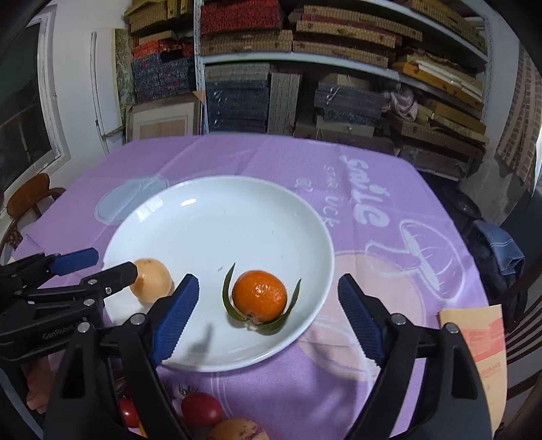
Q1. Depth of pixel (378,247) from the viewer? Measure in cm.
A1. 25.5

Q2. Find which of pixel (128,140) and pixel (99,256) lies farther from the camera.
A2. pixel (128,140)

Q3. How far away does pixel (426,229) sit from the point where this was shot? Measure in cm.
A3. 28.3

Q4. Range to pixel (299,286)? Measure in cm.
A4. 19.8

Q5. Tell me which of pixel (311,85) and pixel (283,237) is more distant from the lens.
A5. pixel (311,85)

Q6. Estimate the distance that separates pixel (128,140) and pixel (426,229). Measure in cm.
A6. 171.8

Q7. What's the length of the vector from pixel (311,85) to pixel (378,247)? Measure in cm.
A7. 119.9

